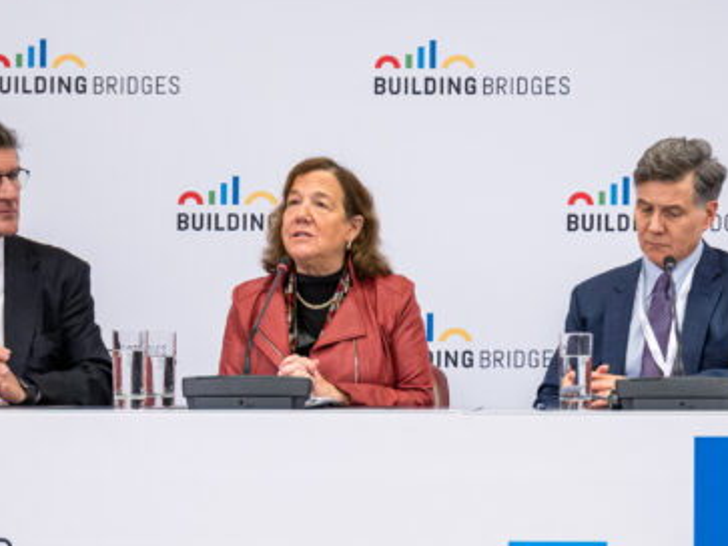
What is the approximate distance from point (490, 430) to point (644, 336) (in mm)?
1252

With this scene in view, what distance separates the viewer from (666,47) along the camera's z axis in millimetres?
4804

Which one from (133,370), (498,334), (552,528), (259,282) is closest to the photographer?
(552,528)

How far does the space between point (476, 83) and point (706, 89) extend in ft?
2.66

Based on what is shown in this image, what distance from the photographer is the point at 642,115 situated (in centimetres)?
479

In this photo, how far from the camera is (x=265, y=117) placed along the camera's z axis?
4.90m

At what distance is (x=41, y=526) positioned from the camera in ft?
7.99

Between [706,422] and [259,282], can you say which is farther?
[259,282]

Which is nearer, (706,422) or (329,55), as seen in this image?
(706,422)

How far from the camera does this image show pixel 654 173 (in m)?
3.48

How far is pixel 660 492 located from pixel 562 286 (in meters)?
2.46

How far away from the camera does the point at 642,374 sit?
3520mm

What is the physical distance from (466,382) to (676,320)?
4.67ft

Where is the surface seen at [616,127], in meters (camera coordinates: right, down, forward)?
(0.89, -0.51, 4.79)

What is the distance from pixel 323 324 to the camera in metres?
3.60

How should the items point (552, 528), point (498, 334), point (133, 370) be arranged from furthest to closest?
point (498, 334), point (133, 370), point (552, 528)

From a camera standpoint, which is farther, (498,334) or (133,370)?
(498,334)

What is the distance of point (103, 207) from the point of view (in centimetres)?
494

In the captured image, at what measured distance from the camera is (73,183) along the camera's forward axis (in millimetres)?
4955

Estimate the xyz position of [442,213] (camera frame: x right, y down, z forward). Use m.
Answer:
(0.28, -0.21, 4.84)

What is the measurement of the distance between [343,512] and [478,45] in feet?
9.14

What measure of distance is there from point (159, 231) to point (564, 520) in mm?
2823

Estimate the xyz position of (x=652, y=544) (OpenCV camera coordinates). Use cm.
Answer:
(51, 48, 235)
